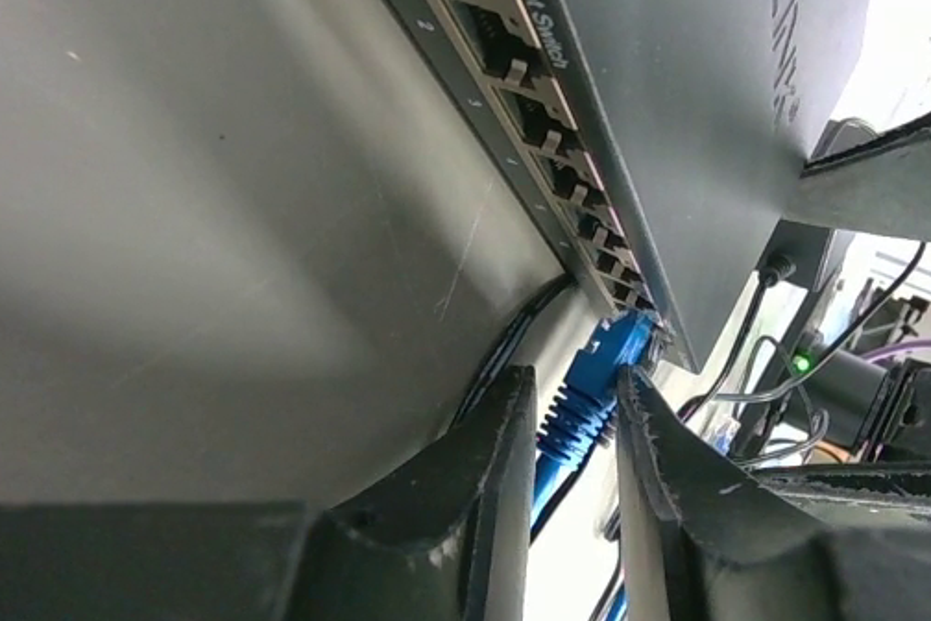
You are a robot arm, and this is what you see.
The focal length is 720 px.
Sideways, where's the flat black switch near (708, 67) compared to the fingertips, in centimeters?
1.9 centimeters to the right
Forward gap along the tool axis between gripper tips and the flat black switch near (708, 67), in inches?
0.3 inches
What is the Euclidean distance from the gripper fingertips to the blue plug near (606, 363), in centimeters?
0.9 centimeters
